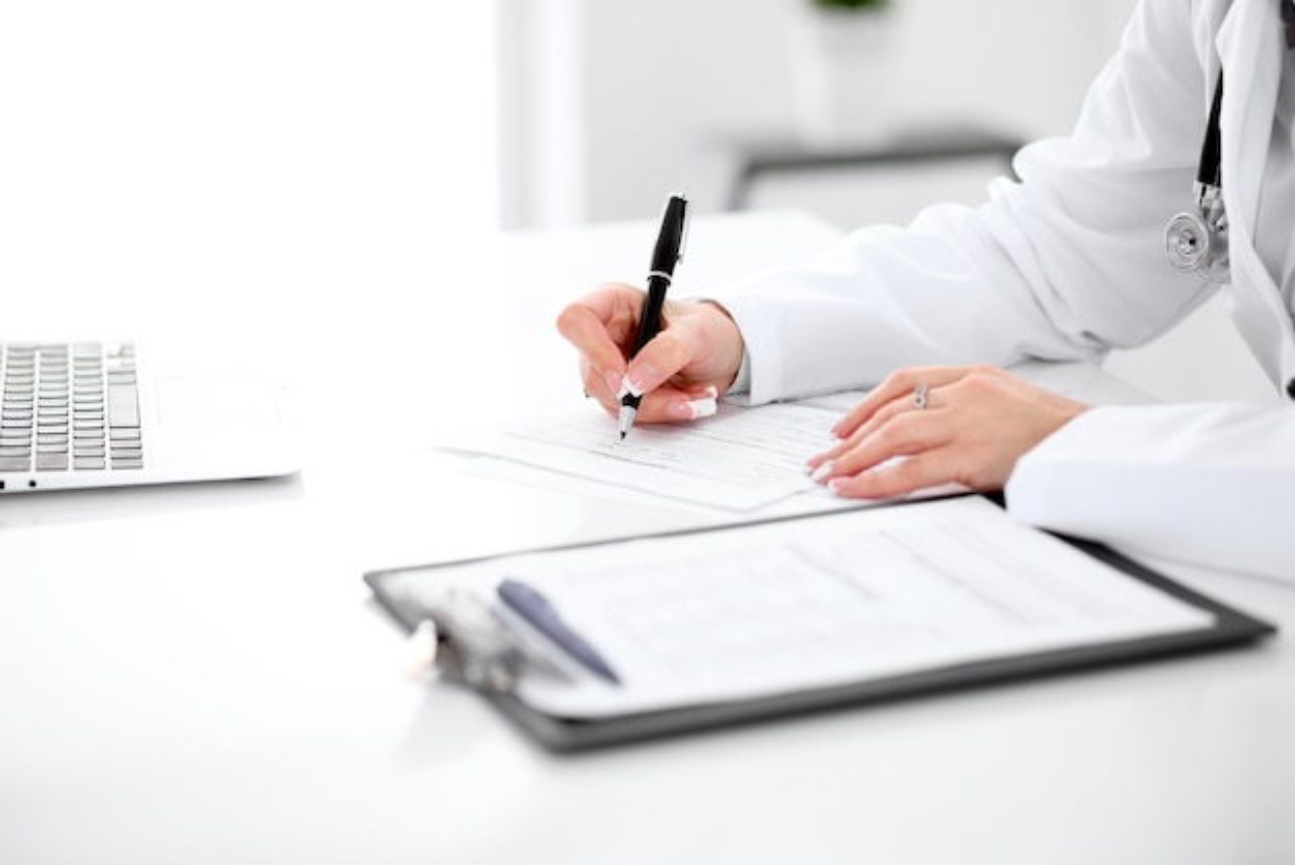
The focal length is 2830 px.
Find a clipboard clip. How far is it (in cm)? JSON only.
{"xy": [472, 646], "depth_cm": 98.8}
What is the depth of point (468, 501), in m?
1.187
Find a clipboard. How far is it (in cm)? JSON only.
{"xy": [520, 659], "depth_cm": 99.1}
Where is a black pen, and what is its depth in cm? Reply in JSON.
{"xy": [656, 290], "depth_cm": 130.5}
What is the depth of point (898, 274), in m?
1.393
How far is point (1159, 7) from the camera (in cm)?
138.7
